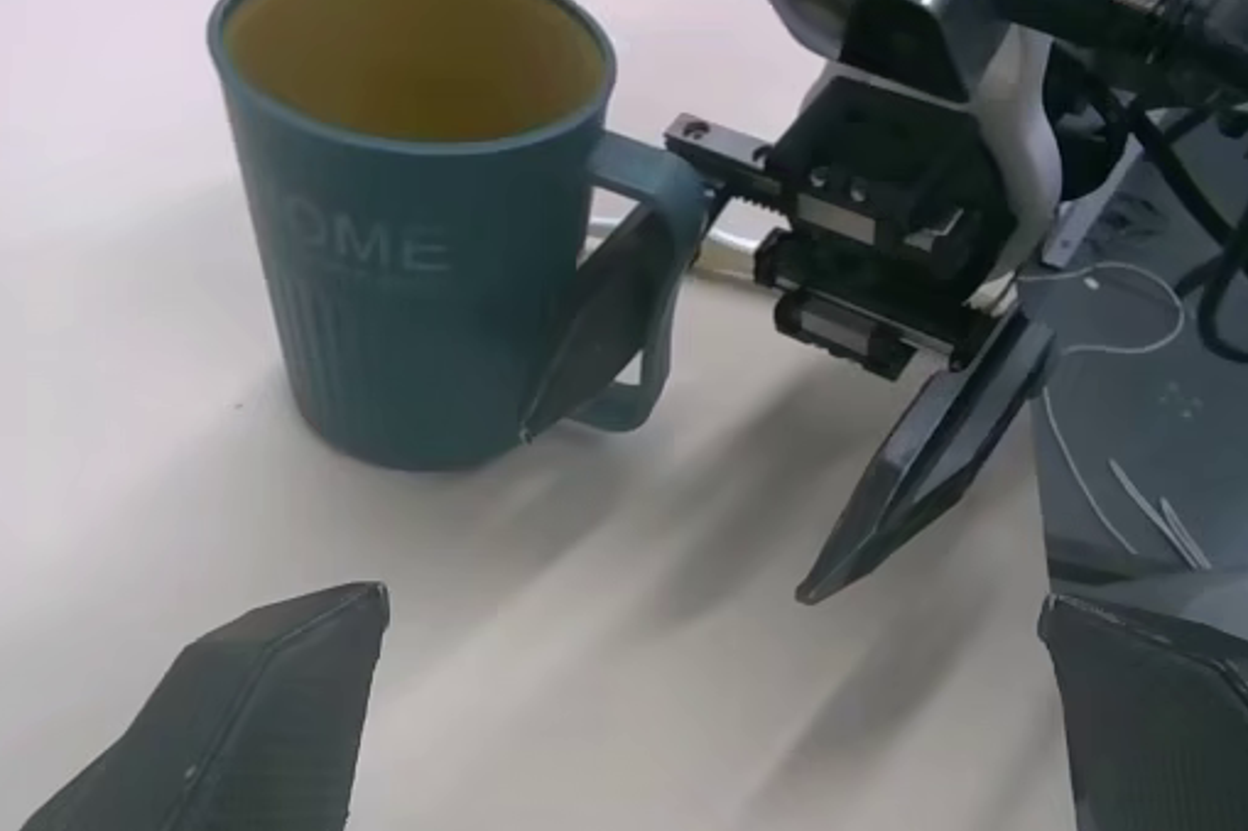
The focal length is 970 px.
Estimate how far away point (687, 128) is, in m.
0.23
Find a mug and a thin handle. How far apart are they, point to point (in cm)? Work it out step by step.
Mug: pixel (427, 148), depth ≈ 17.7 cm
Thin handle: pixel (624, 295), depth ≈ 22.3 cm
Difference across the image ≈ 3.8 cm
Depth difference = 22.3 - 17.7 = 4.6 cm
Total distance = √(difference across the image² + depth difference²) = √(3.8² + 4.6²) = 6.0 cm
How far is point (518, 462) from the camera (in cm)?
26.2
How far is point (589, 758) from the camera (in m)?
0.22
